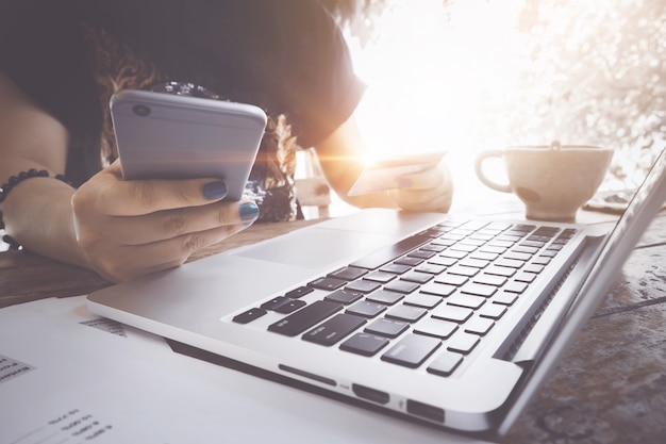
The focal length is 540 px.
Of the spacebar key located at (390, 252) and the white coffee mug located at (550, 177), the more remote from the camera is the white coffee mug.
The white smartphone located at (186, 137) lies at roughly 29cm from the camera.
